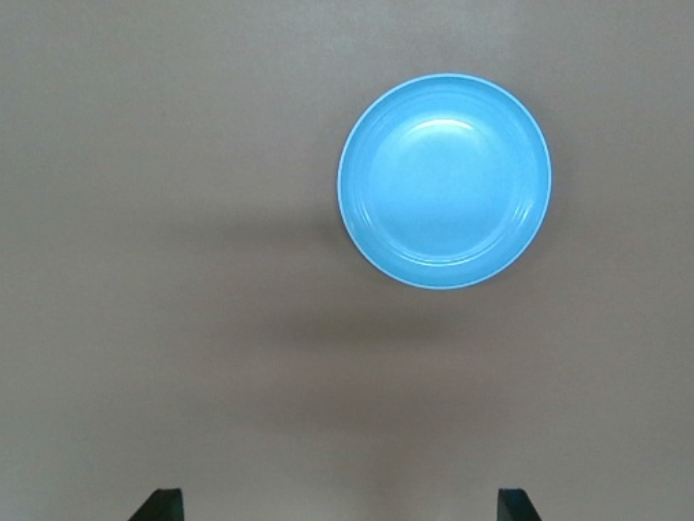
(1) The blue plate: how wide (cm)? No need to be exact. Answer in JSON.
Solution: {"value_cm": 20}
(2) how far away is the blue plate from the camera in this shot
In cm, please. No need to be exact. Answer in JSON.
Solution: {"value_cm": 51}
